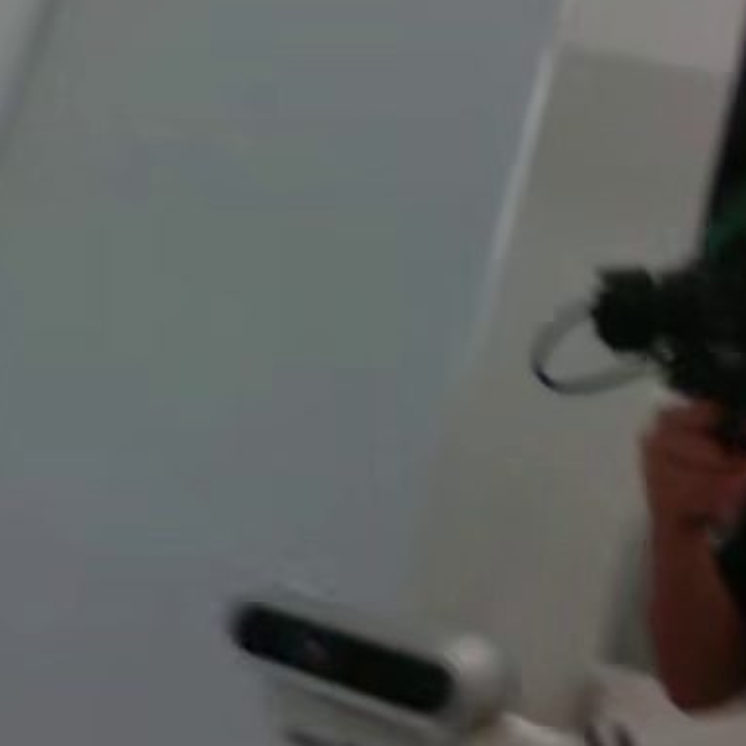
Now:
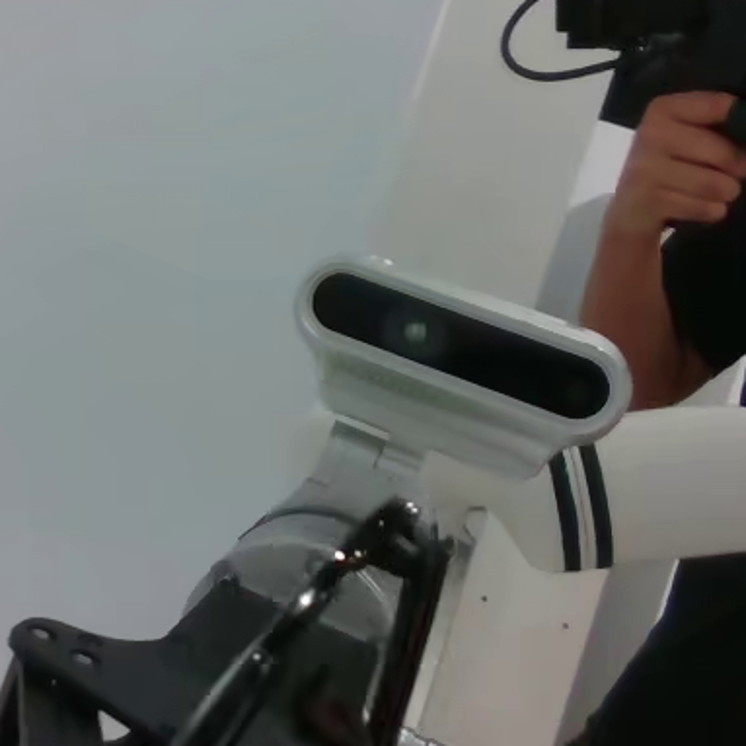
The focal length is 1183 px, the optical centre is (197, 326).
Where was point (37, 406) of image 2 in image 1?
[115, 722]
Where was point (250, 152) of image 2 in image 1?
[303, 473]
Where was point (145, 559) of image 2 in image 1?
out of view
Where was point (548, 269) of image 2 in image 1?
[628, 552]
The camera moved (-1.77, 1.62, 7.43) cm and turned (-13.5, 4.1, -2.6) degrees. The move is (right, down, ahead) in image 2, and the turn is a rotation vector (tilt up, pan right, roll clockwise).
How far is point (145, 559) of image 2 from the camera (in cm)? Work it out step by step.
Match in image 1: out of view, so can't triangulate
Depth by eye ≈ 69.5 cm
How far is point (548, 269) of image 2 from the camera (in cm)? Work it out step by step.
Match in image 1: (628, 552)
Lens distortion: small
Without the rotation = (628, 552) rotated by (13.5, -4.1, 2.6) degrees = (523, 285)
Disparity in x = 523 − 548 = -25 px
Pixels from centre = 523 − 197 = 326 px
Depth = (focal length × move right − pixels from centre × move ahead) ÷ disparity = (1183 × (-1.77) − 326 × 7.43) ÷ (-25) = (-2093.91 − 2422.18) ÷ (-25) = -4516.09 ÷ (-25) = 180.6 cm
